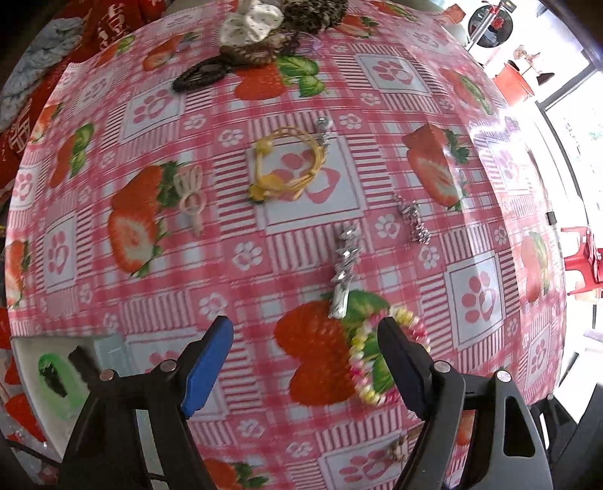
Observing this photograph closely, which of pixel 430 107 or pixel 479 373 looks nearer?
pixel 479 373

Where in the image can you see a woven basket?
(253, 53)

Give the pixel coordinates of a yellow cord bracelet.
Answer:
[290,162]

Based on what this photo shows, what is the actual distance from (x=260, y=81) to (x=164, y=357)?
24.4cm

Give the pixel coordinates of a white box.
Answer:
[34, 381]

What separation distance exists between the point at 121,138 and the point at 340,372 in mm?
279

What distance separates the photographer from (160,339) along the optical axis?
5.33 inches

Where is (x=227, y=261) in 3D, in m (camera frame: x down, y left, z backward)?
(0.003, 0.050, -0.146)

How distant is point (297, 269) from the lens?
5.86 inches

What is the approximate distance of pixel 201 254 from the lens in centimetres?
14.5

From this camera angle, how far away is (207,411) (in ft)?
0.43

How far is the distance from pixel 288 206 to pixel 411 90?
7.44 inches

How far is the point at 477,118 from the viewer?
184mm

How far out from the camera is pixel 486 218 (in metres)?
0.17

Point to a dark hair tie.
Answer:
(200,74)

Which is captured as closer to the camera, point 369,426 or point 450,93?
point 369,426

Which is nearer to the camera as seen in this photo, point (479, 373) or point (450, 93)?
point (479, 373)

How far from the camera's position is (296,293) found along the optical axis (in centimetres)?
14.7

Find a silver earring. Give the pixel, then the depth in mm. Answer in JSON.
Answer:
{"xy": [413, 221], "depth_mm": 159}

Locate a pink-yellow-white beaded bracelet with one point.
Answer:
(362, 362)

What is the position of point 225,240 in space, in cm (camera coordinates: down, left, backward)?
(-1.1, 5.2, -14.7)

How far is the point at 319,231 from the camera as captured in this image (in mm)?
153

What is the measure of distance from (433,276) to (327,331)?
0.09 meters
